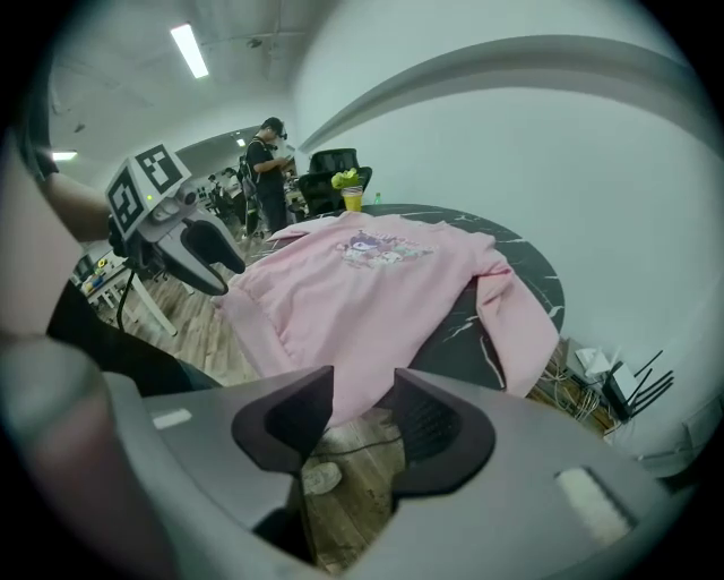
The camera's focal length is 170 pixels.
Q: Is the spot at (250, 323) farther from the camera than the spot at (505, 197), or is it the other way around? Tell me briefly.
A: Probably the spot at (505, 197).
Q: How far into the scene is the spot at (209, 304), counting from the camera in cm? Tell me briefly.
A: 137.9 centimeters, roughly.
Q: Guess how far the spot at (248, 172) is from the lens. [cm] Tell me briefly.
A: About 135.1 centimeters.
Q: Q: distance between the spot at (307, 279) and the spot at (328, 391) in cm? Tell me briefly.
A: Around 22.3 centimeters.
